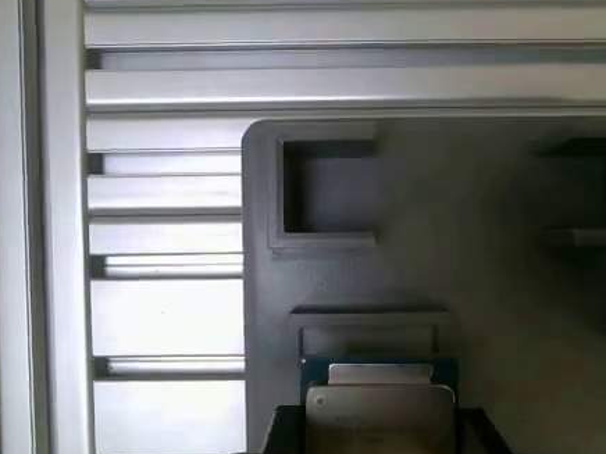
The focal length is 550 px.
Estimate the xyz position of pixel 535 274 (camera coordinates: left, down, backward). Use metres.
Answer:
(-0.086, 0.017, -0.196)

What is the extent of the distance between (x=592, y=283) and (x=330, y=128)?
0.114 m

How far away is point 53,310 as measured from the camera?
0.216m

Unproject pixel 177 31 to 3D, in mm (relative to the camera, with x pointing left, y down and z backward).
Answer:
(47, -74, -213)

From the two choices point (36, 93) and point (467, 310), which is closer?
point (467, 310)

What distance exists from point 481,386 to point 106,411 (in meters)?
0.144

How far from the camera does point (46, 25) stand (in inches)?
8.55

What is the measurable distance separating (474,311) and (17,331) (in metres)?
0.173

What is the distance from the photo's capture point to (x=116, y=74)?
21.4 cm

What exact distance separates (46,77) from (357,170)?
12.4cm

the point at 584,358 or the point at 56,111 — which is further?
the point at 56,111

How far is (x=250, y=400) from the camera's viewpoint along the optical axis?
0.661 feet

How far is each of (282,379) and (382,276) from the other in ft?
0.173

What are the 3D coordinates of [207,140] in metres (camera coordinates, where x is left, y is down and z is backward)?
(0.036, -0.032, -0.211)

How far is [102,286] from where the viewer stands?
0.214 meters

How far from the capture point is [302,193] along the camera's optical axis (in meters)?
0.204

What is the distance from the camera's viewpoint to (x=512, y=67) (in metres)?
0.203

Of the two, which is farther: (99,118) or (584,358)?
(99,118)

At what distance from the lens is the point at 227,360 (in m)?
0.210

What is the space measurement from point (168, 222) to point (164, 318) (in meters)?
0.037

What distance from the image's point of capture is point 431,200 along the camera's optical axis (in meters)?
0.199
